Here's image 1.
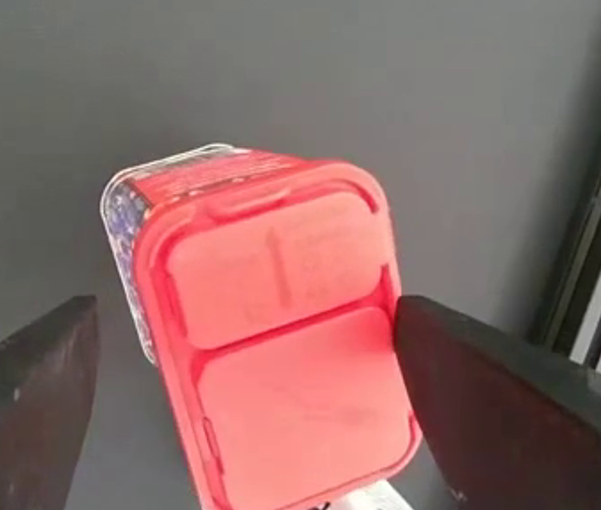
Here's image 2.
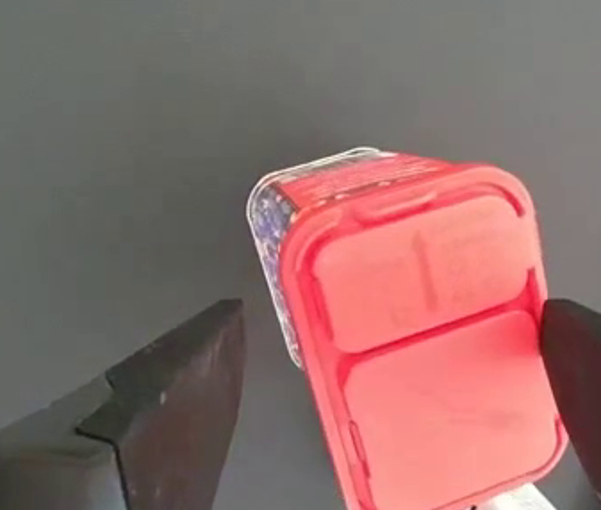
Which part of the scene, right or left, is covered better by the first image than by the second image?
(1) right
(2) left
1
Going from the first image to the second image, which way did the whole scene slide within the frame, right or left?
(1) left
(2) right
2
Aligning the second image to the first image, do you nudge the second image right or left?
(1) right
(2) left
2
